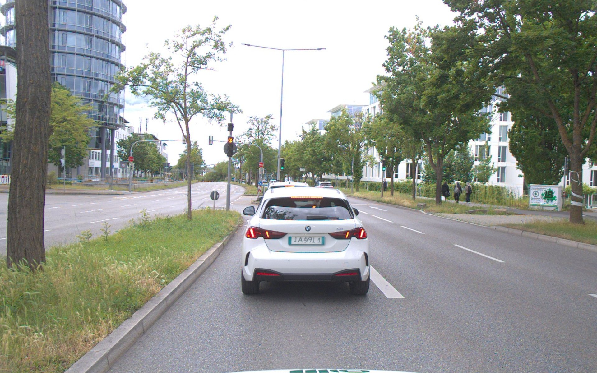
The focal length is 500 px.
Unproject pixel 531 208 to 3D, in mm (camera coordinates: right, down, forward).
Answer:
(13789, 1440, 30393)

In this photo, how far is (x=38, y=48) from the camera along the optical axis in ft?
20.3

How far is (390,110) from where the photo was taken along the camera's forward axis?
32.4 metres

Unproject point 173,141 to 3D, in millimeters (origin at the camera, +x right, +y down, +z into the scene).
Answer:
(-14977, -4594, 57649)

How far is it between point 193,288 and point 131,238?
4762mm

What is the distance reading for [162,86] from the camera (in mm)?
14573

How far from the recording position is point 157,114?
16.8m

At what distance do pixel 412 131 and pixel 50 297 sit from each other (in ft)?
94.8

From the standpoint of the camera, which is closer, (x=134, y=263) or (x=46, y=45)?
(x=46, y=45)

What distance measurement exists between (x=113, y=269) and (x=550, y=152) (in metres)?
30.2

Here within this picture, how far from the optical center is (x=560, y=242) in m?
13.8

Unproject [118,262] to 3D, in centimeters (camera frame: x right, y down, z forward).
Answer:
(-281, 114, 763)

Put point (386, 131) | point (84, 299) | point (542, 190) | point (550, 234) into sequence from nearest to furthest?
point (84, 299) < point (550, 234) < point (542, 190) < point (386, 131)

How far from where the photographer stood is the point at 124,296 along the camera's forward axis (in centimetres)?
567

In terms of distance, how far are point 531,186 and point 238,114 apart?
70.7ft

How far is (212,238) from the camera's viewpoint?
12.0m

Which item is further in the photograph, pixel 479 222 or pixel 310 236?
pixel 479 222

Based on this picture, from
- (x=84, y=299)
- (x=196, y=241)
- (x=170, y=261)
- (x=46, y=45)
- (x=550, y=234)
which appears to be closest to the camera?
(x=84, y=299)

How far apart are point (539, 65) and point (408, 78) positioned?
505 inches

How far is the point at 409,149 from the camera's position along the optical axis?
37249mm

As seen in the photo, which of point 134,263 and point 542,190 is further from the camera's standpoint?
point 542,190

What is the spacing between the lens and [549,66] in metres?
16.8

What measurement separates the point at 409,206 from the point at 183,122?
1892 cm
